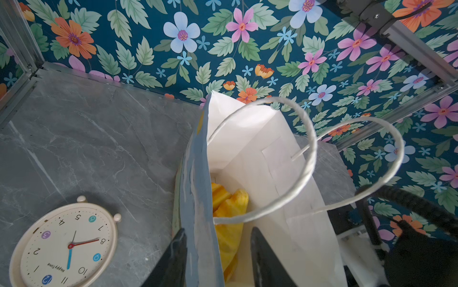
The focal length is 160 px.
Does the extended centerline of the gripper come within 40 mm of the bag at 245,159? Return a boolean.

false

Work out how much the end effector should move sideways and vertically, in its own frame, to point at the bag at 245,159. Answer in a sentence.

To line the gripper up with the bag at 245,159 in its own frame, it should move 5.1 cm to the right and 6.9 cm down.

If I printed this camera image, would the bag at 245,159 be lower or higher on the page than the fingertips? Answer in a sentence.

In the camera image, the bag at 245,159 appears higher than the fingertips.

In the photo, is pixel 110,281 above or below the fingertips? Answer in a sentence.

Pixel 110,281 appears below the fingertips in the photo.

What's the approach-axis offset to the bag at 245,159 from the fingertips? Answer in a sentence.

For the fingertips to be even with the bag at 245,159, the arm must advance 19.3 cm.

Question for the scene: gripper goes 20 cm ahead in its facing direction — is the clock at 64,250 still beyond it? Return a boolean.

false

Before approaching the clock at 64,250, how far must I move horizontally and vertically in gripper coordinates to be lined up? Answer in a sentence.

In the tool frame, pointing the fingers straight at the clock at 64,250 calls for a shift of 24.0 cm to the left and 16.1 cm down.

